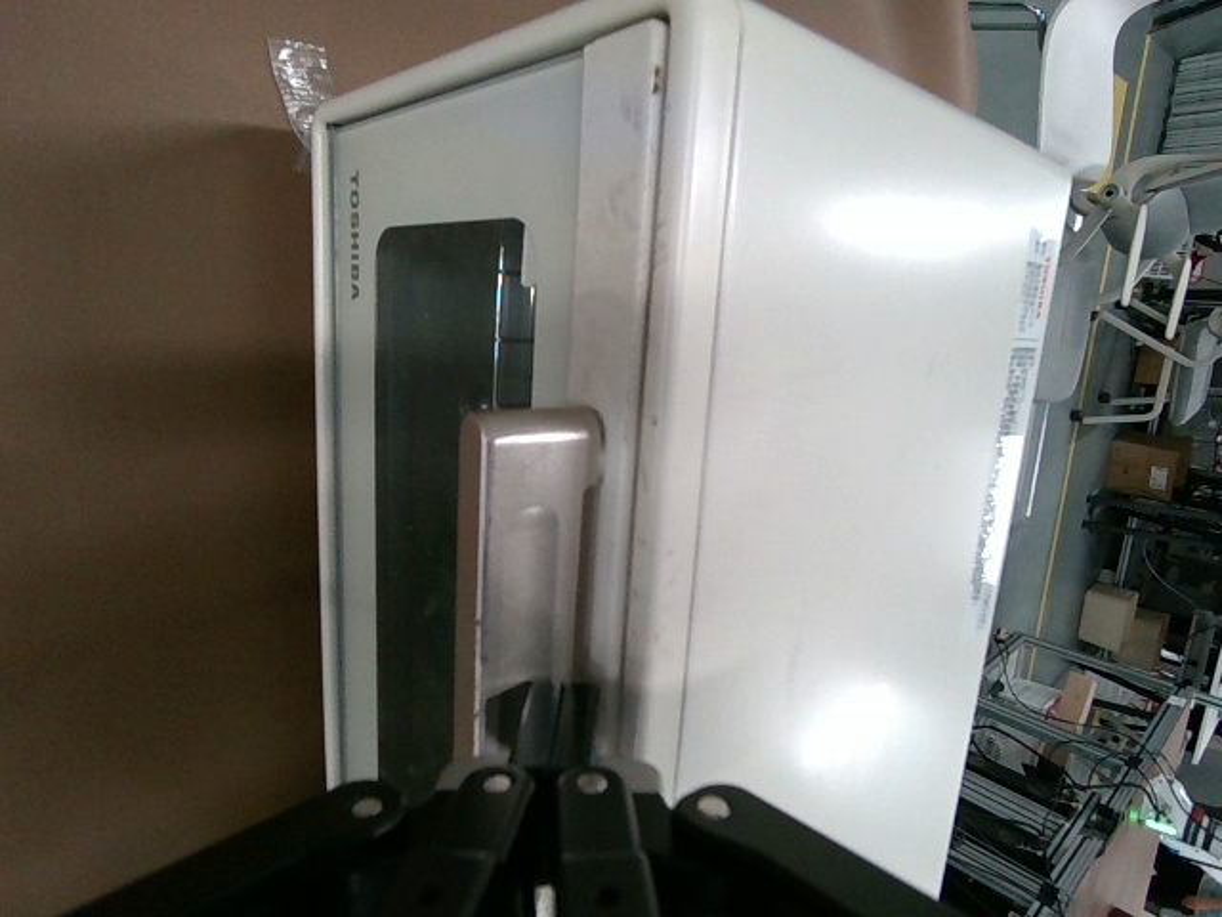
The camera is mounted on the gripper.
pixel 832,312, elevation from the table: 20.9 centimetres
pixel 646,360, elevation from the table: 20.2 centimetres
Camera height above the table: 30.3 centimetres
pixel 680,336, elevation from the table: 20.7 centimetres
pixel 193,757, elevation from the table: 0.0 centimetres
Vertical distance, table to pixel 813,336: 20.9 centimetres
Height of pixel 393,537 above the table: 9.1 centimetres
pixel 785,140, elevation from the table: 20.9 centimetres
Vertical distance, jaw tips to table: 19.5 centimetres
